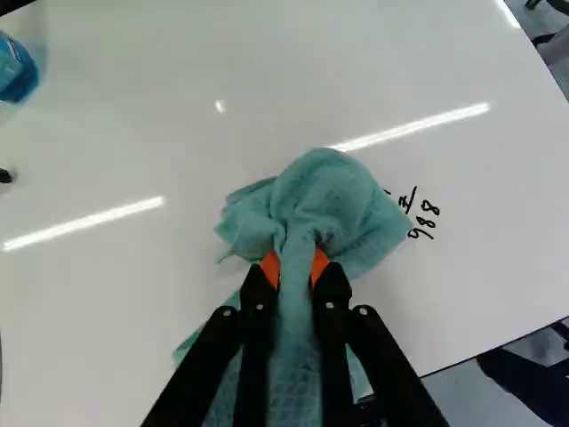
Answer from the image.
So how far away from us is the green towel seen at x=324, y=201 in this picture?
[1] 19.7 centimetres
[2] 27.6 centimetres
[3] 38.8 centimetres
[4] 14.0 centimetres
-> [4]
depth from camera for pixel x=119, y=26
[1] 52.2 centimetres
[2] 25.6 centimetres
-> [2]
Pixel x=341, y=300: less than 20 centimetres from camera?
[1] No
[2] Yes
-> [2]
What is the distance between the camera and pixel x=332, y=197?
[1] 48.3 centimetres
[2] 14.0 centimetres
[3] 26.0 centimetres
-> [2]
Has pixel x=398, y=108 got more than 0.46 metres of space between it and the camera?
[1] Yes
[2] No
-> [2]
